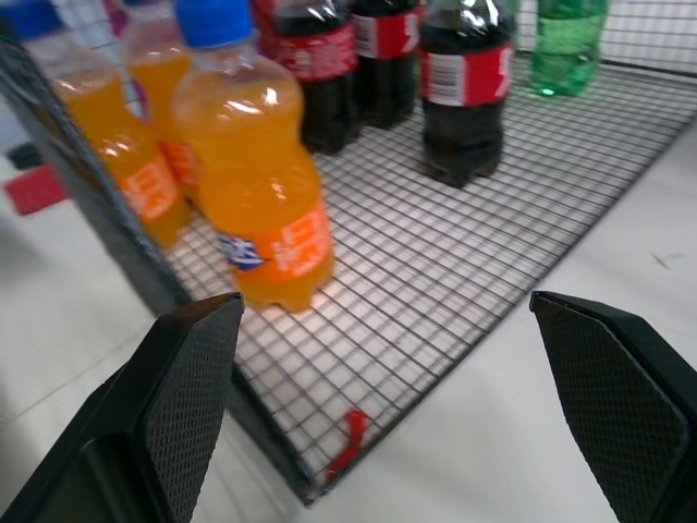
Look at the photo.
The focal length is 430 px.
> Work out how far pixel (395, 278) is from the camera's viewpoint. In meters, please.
0.258 m
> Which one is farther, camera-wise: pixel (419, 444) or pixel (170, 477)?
pixel (419, 444)
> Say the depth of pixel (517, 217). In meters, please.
0.282 m
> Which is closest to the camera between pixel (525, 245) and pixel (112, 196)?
pixel (112, 196)
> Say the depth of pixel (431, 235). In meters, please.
0.280 m
